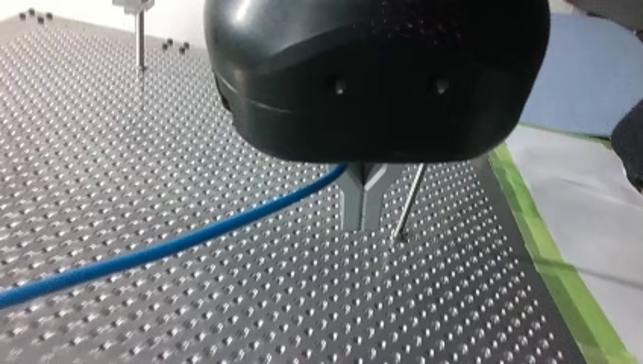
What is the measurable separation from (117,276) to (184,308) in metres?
0.063

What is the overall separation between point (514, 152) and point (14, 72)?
75.0 centimetres

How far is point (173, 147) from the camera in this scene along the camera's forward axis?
54.6 cm

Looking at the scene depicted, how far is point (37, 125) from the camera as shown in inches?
20.66

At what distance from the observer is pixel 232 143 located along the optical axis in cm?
58.4

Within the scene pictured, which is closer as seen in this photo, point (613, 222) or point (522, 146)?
point (613, 222)

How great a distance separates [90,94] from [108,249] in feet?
1.013

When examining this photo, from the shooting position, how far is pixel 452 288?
17.50 inches

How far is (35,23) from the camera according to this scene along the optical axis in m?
0.772

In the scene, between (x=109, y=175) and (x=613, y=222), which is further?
(x=613, y=222)

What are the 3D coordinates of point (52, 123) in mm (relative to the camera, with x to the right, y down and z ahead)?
(-316, -84, 533)

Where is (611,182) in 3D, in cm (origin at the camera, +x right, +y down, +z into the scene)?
(47.9, -2.3, 77.6)

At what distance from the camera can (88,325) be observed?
32.8 centimetres

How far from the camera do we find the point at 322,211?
19.75 inches

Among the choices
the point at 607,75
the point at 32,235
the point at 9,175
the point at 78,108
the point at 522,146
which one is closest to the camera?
the point at 32,235

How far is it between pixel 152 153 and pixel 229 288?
223 millimetres

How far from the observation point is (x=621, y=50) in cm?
110.8

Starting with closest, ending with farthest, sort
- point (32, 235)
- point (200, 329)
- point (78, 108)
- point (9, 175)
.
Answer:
point (200, 329)
point (32, 235)
point (9, 175)
point (78, 108)

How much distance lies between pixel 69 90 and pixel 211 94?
0.612 ft

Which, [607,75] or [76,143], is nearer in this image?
[76,143]

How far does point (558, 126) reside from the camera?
3.047ft

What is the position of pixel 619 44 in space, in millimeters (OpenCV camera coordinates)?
(713, -369, 1123)

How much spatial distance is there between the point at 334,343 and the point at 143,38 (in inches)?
21.79
